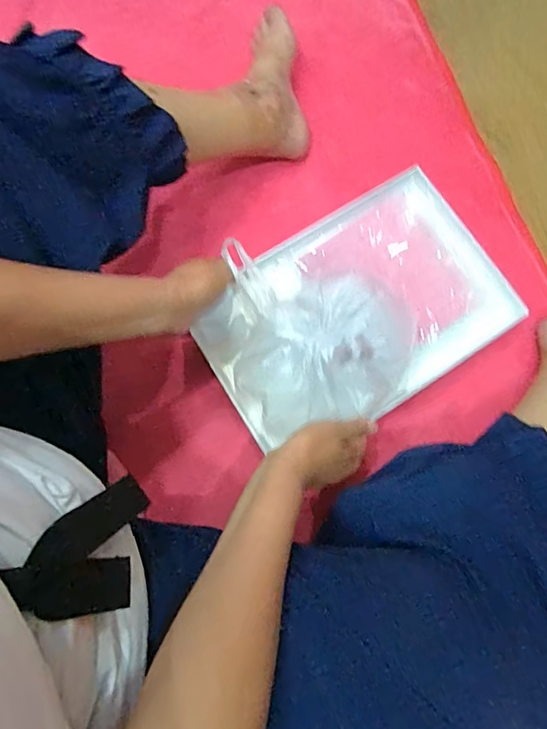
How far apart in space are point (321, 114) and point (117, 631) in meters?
0.69

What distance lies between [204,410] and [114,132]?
1.080 ft

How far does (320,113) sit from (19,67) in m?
0.43

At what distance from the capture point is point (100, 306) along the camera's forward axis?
1.280 feet

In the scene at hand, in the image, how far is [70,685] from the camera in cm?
27.7

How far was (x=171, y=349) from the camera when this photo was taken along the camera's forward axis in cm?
59.0

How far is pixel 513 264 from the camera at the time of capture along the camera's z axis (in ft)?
1.90

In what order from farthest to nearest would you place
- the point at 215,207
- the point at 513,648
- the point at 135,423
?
the point at 215,207
the point at 135,423
the point at 513,648

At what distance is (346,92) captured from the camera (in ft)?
2.19

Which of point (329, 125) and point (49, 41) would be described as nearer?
point (49, 41)

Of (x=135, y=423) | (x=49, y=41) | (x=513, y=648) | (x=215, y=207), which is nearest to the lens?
(x=513, y=648)

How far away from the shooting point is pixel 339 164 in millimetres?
640

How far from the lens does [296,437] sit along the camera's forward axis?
0.43 m

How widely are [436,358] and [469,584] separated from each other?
0.886ft

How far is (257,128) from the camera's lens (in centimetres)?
56.4

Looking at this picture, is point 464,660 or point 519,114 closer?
point 464,660

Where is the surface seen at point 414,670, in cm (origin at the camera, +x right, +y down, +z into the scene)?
(11.0, 23.3, 34.7)

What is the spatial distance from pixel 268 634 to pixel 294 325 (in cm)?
29.1

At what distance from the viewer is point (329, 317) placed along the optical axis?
47.3 centimetres

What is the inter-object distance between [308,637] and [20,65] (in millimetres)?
544

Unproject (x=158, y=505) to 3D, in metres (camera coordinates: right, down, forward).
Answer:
(-0.136, 0.167, 0.561)

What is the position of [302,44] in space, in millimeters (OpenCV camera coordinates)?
(49, -524, 687)

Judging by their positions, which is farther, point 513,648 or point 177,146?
point 177,146
